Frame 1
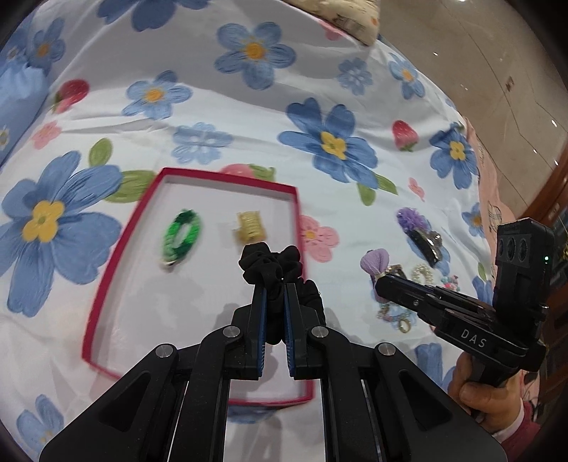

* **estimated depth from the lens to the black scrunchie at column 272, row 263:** 12.7 centimetres
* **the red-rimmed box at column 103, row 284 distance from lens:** 16.8 centimetres
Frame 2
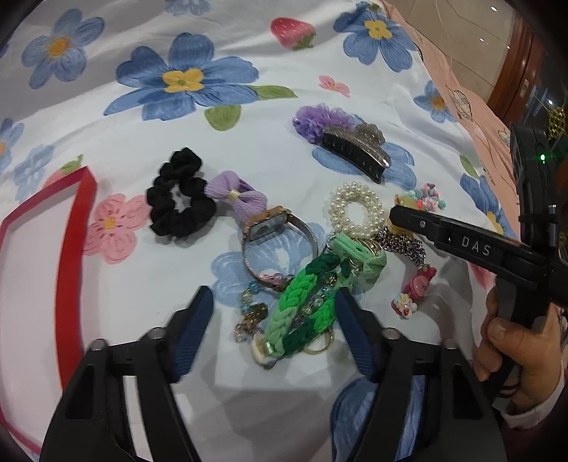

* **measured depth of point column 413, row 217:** 14.8 centimetres
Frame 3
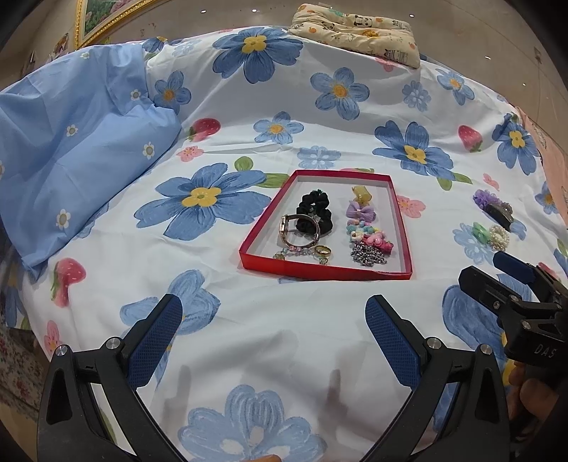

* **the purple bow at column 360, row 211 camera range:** 33.7 centimetres
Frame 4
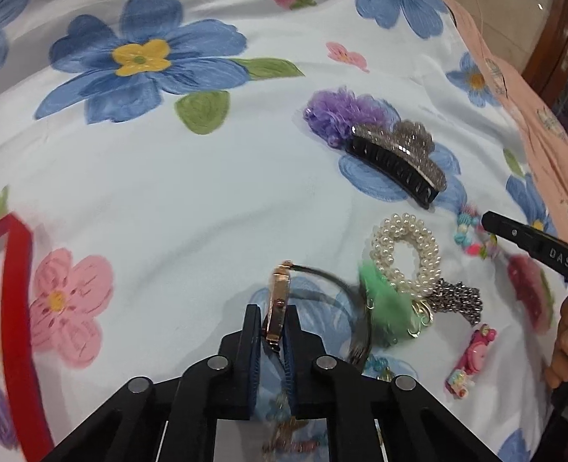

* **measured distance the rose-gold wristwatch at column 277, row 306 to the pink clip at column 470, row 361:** 14.1 centimetres
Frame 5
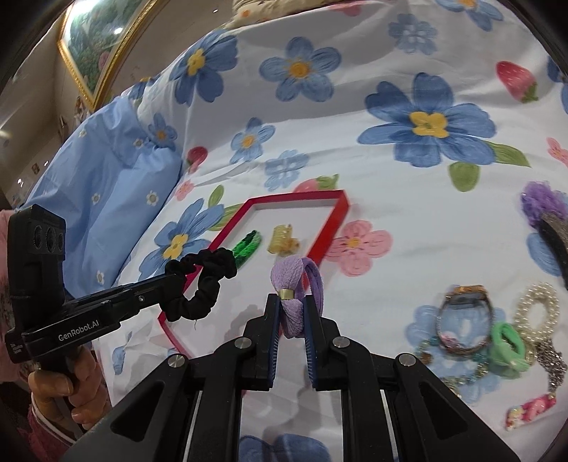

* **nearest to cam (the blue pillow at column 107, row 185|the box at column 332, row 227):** the box
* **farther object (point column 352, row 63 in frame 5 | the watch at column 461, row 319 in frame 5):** point column 352, row 63 in frame 5
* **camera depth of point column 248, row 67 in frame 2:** 34.2 centimetres
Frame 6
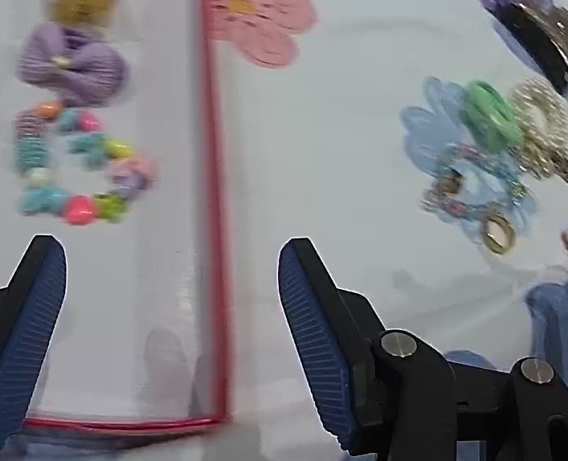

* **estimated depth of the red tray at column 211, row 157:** 19.1 centimetres
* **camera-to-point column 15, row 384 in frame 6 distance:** 7.8 centimetres
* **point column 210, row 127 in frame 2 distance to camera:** 23.8 centimetres
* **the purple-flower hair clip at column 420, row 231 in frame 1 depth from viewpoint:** 38.6 centimetres
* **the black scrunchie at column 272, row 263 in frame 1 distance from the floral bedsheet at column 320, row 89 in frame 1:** 49.9 centimetres
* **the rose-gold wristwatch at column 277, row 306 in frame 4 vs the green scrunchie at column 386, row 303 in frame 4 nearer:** the rose-gold wristwatch
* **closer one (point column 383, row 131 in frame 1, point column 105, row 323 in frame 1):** point column 105, row 323 in frame 1
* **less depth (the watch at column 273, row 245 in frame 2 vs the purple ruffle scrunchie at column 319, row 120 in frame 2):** the watch
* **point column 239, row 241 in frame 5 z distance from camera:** 37.2 centimetres
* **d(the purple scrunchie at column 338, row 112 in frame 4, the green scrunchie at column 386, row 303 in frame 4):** 16.6 centimetres
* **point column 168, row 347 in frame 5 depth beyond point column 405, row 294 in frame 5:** 8.1 centimetres
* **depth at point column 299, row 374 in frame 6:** 19.2 centimetres
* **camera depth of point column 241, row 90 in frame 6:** 23.8 centimetres
